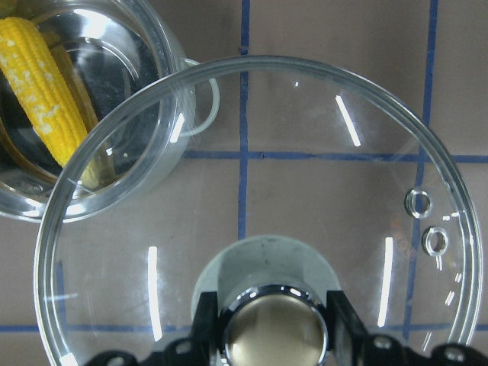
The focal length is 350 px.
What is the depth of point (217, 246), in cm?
46.9
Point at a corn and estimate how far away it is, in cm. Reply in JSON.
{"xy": [31, 72], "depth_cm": 34.0}
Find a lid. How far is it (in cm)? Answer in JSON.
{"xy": [314, 169], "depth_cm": 46.1}
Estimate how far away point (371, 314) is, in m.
0.49
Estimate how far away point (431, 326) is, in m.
0.49
